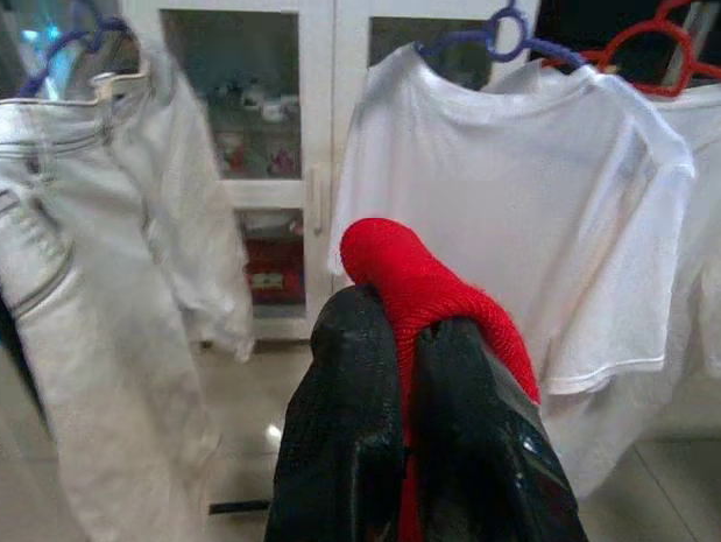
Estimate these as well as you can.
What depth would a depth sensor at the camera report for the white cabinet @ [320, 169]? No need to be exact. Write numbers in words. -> thirty-seven inches
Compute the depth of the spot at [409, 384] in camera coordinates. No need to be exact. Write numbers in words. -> three inches
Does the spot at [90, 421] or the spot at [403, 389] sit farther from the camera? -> the spot at [90, 421]
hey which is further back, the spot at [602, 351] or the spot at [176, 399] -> the spot at [176, 399]
